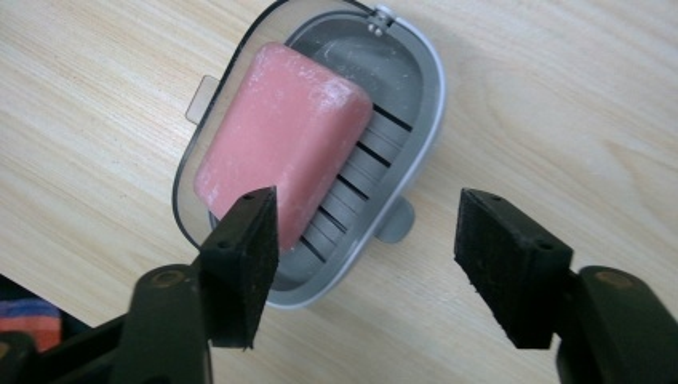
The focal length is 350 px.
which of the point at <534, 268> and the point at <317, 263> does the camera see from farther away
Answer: The point at <317, 263>
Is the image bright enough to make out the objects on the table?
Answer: Yes, it's well lit.
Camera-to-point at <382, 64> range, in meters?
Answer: 0.156 meters
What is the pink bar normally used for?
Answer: Washing hands or body.
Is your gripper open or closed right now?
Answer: My gripper is open, with a wide gap between its fingers.
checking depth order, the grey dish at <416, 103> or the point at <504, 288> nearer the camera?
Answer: The point at <504, 288>
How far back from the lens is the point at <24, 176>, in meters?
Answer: 0.225 meters
